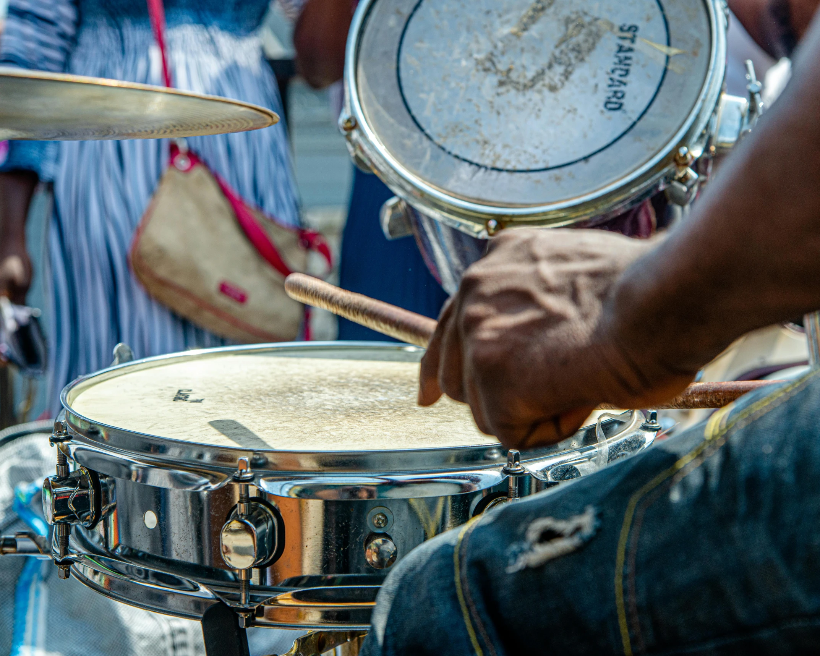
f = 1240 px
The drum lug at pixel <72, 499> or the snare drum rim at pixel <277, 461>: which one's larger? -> snare drum rim
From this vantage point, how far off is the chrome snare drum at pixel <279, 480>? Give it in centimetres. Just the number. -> 73.0
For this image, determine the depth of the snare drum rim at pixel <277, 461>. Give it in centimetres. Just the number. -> 73.2
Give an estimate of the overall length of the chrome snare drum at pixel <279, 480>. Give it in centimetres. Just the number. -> 37.6
